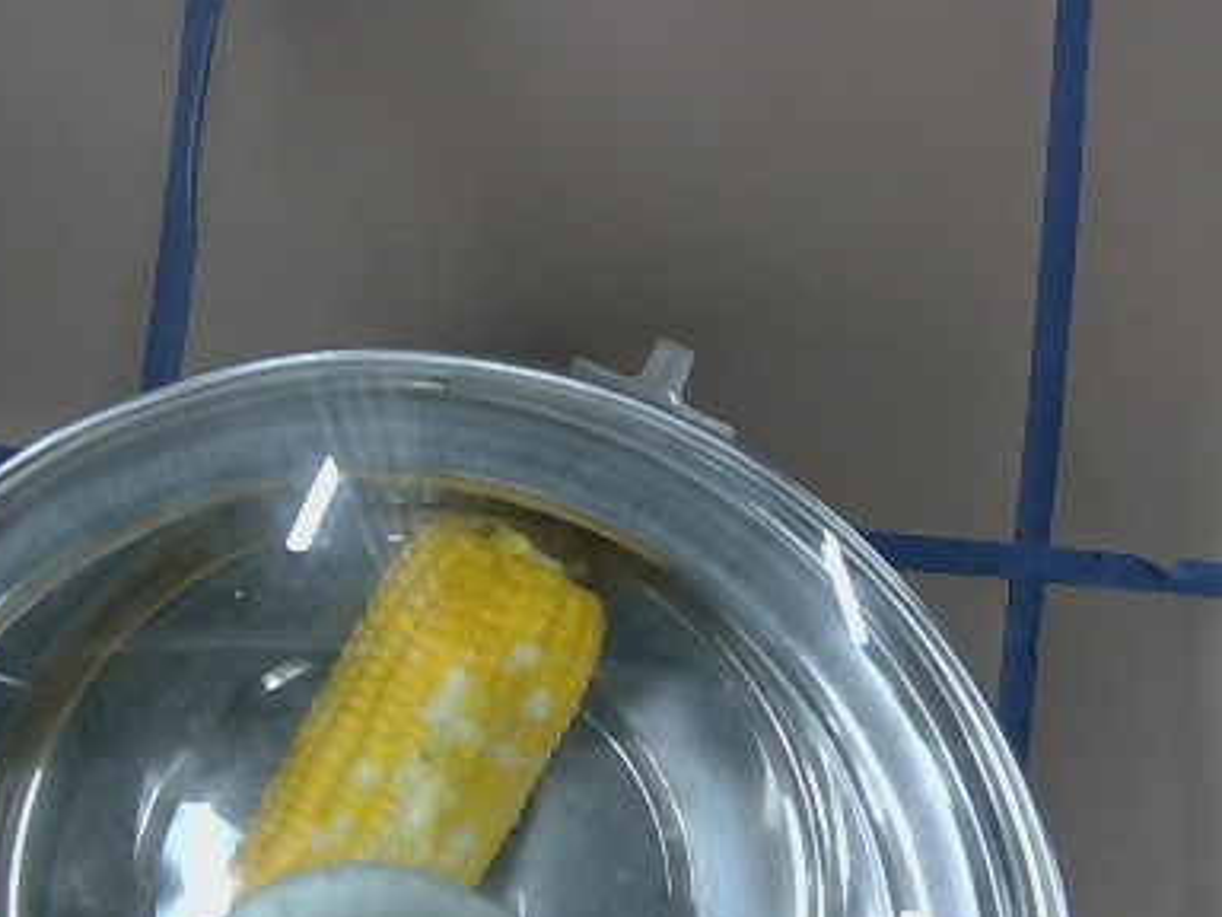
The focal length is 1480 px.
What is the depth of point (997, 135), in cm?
41.1
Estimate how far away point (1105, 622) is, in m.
0.41
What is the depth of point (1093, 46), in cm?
41.3
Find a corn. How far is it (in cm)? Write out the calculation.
Position in the image: (443, 708)
Opposite edges: (326, 685), (527, 795)
Apparent size = sqrt((527 - 326)^2 + (795 - 685)^2) = 229 px
Actual size: about 4.9 cm
Distance from the camera = focal length * actual size / apparent size = 1480 * 4.9 / 229 = 31.7 cm
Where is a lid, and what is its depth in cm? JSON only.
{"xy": [778, 867], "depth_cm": 36.0}
